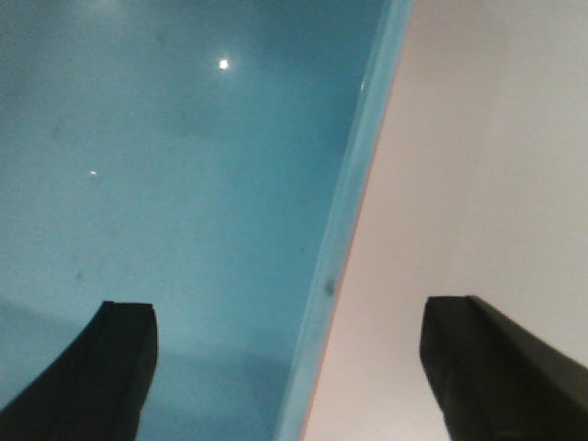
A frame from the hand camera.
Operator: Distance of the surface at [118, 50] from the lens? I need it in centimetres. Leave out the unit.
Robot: 22.7
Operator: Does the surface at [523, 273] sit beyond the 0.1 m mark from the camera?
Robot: Yes
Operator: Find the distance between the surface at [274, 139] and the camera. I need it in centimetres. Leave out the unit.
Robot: 21.5
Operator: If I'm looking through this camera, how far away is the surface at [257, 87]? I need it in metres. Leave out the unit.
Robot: 0.217
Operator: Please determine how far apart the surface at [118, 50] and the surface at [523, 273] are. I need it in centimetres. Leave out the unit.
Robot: 21.7
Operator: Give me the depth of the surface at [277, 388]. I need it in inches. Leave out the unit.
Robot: 8.4
